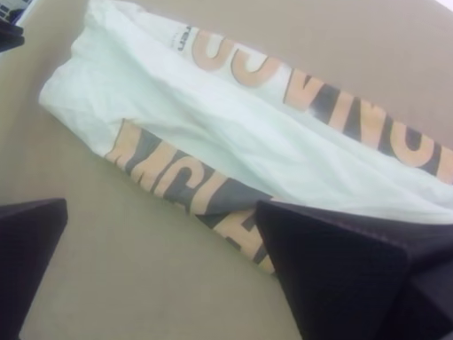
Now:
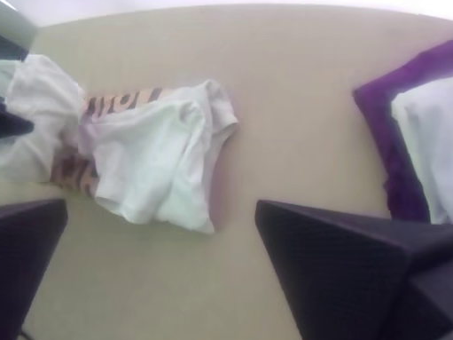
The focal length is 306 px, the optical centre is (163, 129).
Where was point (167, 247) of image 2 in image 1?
[258, 310]
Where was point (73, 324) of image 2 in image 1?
[73, 336]
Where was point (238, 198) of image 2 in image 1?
hidden
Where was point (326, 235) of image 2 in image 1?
on the gripper
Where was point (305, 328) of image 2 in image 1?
on the gripper
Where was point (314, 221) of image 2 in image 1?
on the gripper
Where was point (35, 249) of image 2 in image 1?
on the gripper
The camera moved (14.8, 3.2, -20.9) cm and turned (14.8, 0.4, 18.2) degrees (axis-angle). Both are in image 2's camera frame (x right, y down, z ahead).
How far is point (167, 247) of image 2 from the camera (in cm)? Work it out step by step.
Match in image 1: (258, 310)
Lens distortion: too large to triangulate
Depth by eye ≈ 41.6 cm
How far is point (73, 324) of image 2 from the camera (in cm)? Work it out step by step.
Match in image 1: (73, 336)
Lens distortion: too large to triangulate
Depth by eye ≈ 46.3 cm
